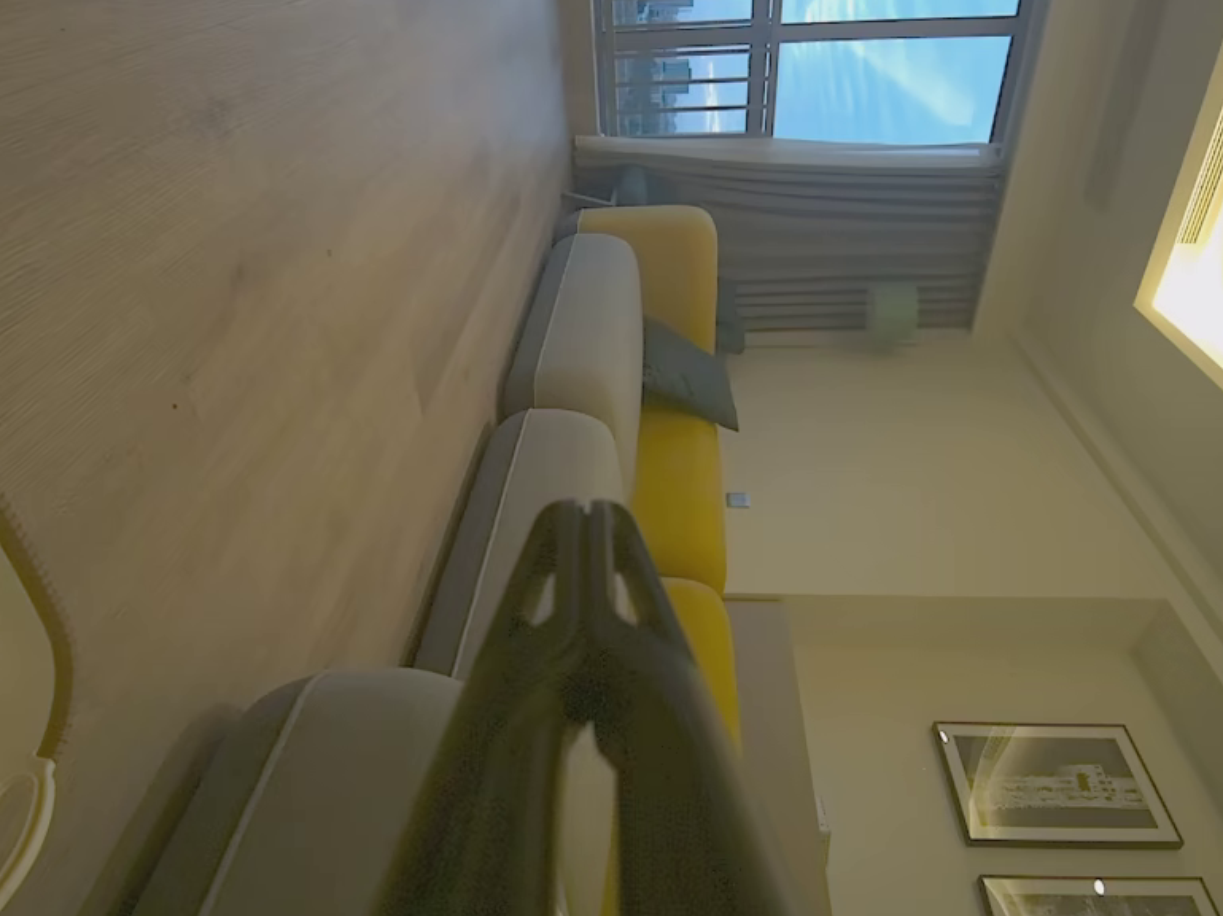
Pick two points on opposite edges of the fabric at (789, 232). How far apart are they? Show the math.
True span ≈ 92.6 cm
Edges: (788, 328), (790, 142)
Span in the image = √((790 - 788)² + (328 - 142)²) = 186 px
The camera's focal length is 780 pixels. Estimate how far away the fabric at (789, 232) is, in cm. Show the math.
Distance = focal length × true span / span in the image = 780 × 92.6 / 186 = 388.3 cm
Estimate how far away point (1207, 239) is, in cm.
314.0
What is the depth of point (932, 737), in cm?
256.4
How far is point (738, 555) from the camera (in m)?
2.858
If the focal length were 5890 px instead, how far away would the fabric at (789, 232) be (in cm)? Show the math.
Distance = focal length × true span / span in the image = 5890 × 92.6 / 186 = 2932.3 cm
